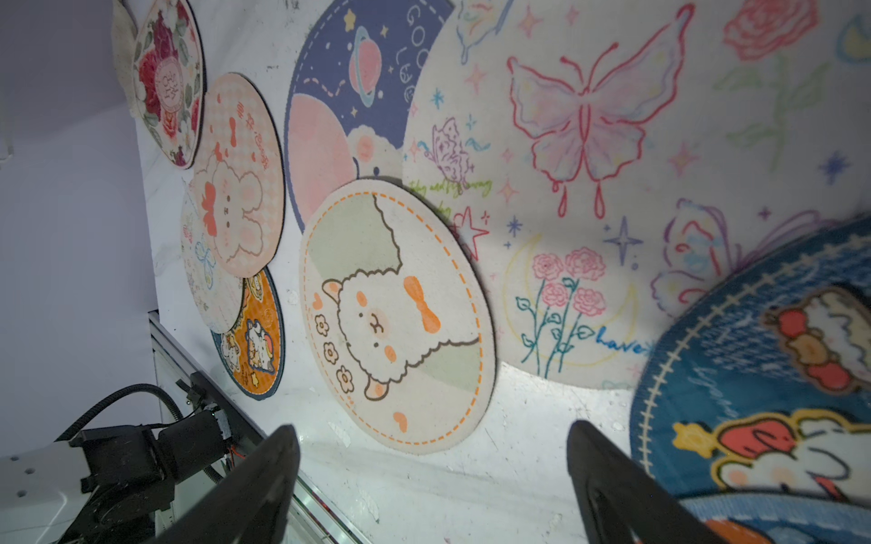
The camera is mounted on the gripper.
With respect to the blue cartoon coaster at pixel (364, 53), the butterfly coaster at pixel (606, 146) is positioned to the right in the frame.
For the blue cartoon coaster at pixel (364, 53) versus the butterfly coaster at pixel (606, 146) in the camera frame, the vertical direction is up.
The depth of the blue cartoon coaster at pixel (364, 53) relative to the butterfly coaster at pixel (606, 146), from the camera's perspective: farther.
